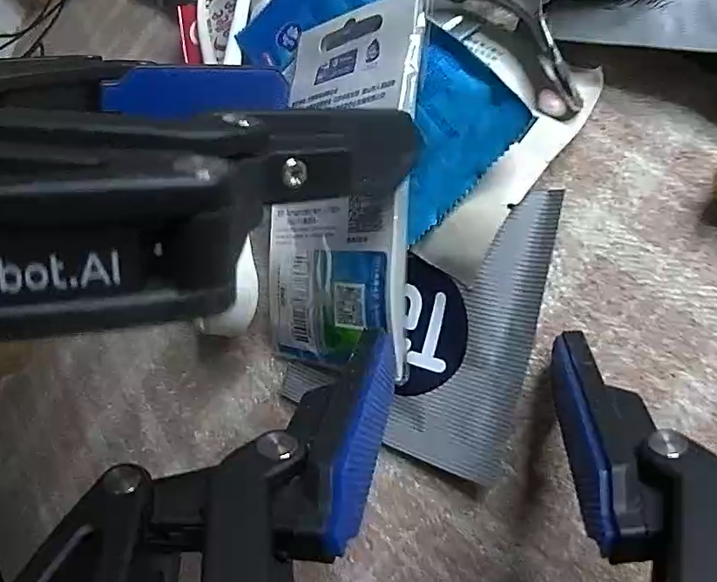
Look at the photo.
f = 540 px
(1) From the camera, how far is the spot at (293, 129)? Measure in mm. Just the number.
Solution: 96
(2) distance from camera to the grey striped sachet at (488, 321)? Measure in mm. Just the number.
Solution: 134
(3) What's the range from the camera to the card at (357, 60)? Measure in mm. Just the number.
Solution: 146
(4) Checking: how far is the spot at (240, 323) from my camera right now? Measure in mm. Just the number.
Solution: 167
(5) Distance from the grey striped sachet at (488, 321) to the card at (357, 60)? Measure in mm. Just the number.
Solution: 83
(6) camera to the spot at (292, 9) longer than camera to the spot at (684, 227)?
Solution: yes
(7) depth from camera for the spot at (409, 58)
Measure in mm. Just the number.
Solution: 132
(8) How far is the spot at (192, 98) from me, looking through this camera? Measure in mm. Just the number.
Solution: 147
